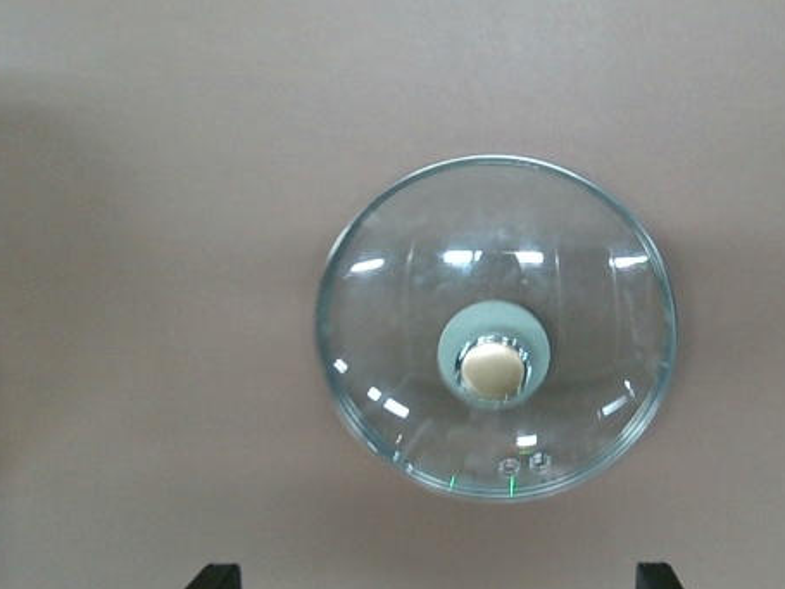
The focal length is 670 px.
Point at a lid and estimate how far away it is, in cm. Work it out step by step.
Pixel: (444, 275)
Opposite edges: (316, 328), (677, 328)
Span in the image = 677 - 316 = 361 px
True span: about 23.7 cm
Depth = focal length * true span / span in the image = 670 * 23.7 / 361 = 44.0 cm
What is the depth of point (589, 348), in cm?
44.5
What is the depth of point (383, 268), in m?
0.433
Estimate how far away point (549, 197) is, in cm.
41.4
